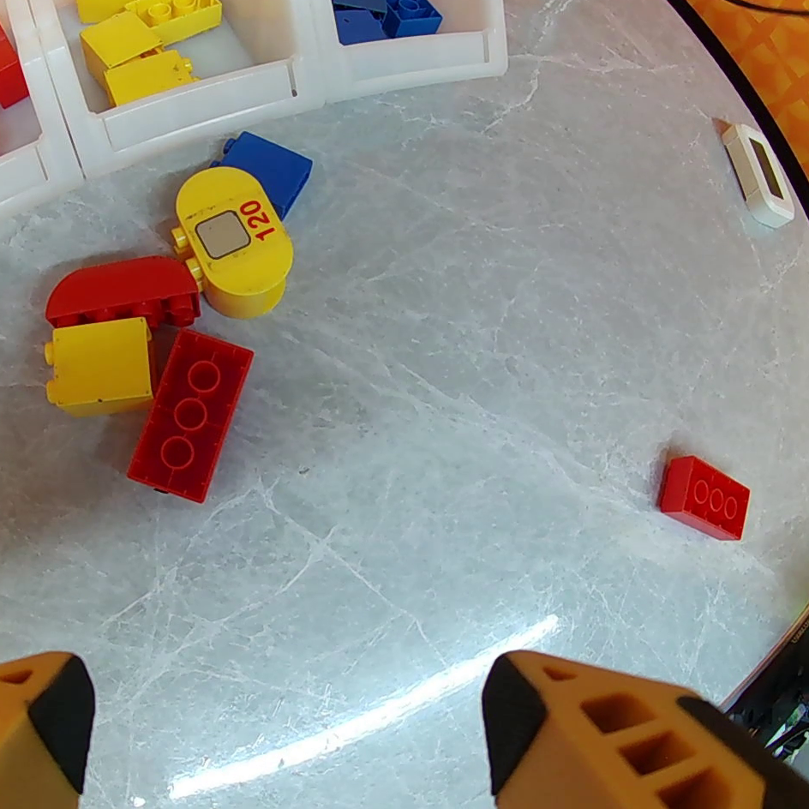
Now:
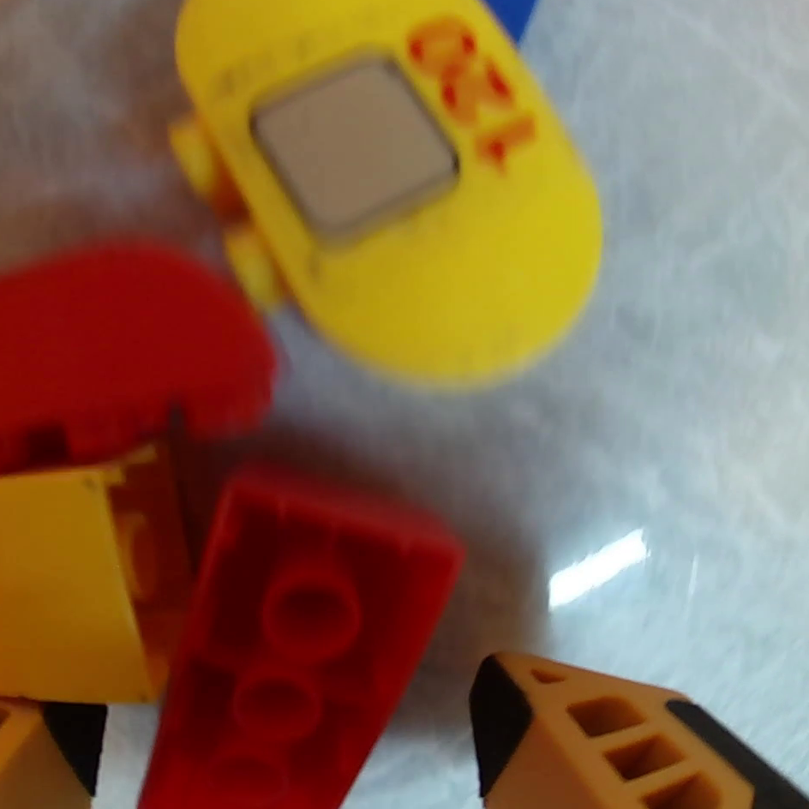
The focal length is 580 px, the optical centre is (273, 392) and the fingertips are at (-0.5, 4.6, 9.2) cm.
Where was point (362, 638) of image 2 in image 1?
[220, 388]
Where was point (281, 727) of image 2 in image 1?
[191, 424]
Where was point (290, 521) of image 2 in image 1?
[198, 343]
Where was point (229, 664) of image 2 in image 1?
[175, 396]
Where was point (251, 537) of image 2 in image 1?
[185, 349]
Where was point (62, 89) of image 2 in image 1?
[121, 212]
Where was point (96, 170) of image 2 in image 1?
[134, 244]
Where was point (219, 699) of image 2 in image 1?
[169, 412]
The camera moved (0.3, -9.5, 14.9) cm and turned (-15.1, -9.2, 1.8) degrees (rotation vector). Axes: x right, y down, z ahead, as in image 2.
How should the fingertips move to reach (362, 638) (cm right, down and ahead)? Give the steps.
Same point in image 1: (220, 388)
Lens distortion: small
Without the rotation = (220, 388) rotated by (15.1, 9.2, -1.8) degrees = (311, 231)
Shift in y = 231 − 638 = -407 px
Pixels from centre = 231 − 392 = -161 px
Depth = (focal length × move down − pixels from centre × move ahead) / shift = (580 × (-9.5) − (-161) × 14.9) / (-407) = (-5510 − (-2398.9)) / (-407) = -3111.1 / (-407) = 7.6 cm
Right of the camera ≈ 1.3 cm
Down from the camera ≈ 3.5 cm
From the fingertips = (right, down, depth) − fingertips = (1.3, 3.5, 7.6) − (-0.5, 4.6, 9.2) = (1.8, -1.1, -1.6) cm
Would closing now pinch that exact spot? maybe
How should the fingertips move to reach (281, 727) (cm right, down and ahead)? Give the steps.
Same point in image 1: (191, 424)
Lens distortion: too large to triangulate
Depth ≈ 7.3 cm
Right of the camera ≈ 0.1 cm
Down from the camera ≈ 4.9 cm
From the fingertips = (right, down, depth) − fingertips = (0.1, 4.9, 7.3) − (-0.5, 4.6, 9.2) = (0.6, 0.3, -1.9) cm
Would closing now pinch that exact spot? yes
